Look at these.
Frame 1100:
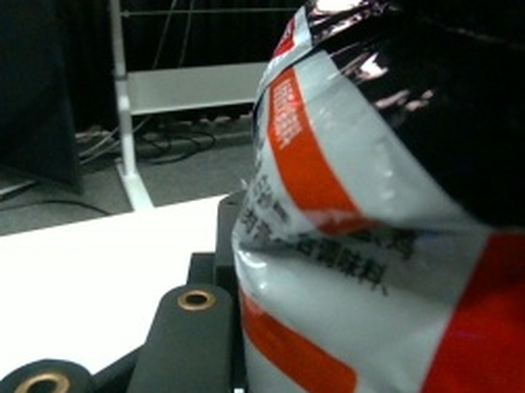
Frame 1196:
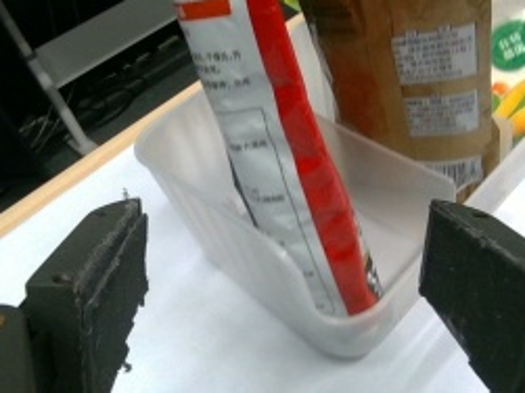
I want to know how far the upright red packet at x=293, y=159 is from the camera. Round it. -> Roughly 14 centimeters.
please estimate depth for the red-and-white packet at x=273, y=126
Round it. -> The depth is 14 centimeters.
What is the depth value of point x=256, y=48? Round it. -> I'd say 13 centimeters.
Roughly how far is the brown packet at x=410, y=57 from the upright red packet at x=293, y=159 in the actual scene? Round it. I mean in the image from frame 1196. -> ~8 centimeters
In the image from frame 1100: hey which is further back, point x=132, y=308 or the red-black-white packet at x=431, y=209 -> Point x=132, y=308.
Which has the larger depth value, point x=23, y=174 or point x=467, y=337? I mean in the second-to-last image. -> I think point x=23, y=174.
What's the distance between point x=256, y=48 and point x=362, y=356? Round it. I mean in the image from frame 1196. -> About 16 centimeters apart.
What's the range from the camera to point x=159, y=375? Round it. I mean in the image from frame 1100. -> That's 7 centimeters.
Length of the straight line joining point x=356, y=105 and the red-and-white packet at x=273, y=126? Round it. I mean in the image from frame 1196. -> 9 centimeters or so.
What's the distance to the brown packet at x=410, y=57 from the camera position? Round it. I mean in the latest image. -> Around 18 centimeters.
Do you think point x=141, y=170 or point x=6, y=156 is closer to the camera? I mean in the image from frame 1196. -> That would be point x=141, y=170.
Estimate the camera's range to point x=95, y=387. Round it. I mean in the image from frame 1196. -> Roughly 7 centimeters.
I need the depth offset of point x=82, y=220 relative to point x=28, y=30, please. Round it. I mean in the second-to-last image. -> Roughly 31 centimeters.
